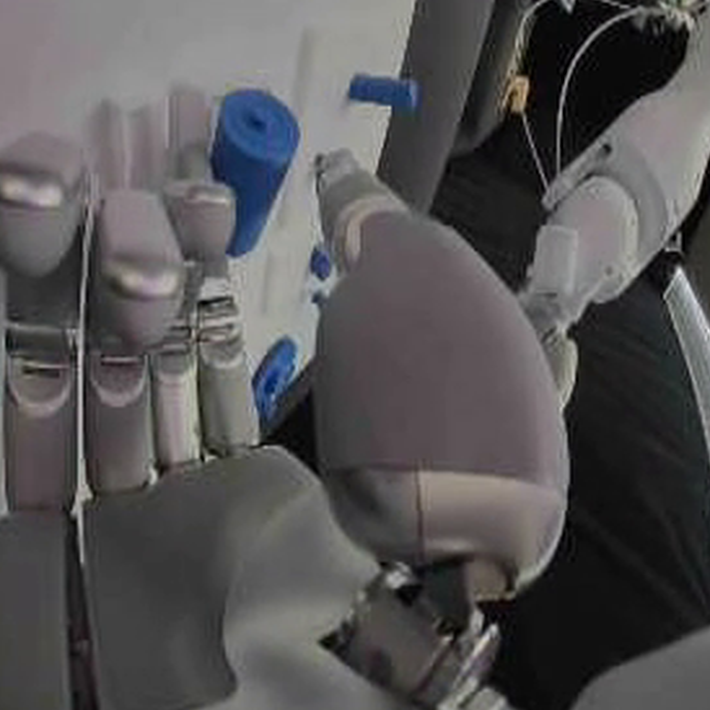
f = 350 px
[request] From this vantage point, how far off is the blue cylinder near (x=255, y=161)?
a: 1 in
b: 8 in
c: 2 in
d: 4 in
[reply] d
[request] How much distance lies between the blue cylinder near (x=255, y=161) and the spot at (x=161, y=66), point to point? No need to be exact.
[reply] 2 in
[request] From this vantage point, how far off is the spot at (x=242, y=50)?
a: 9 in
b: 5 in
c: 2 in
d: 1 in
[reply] b
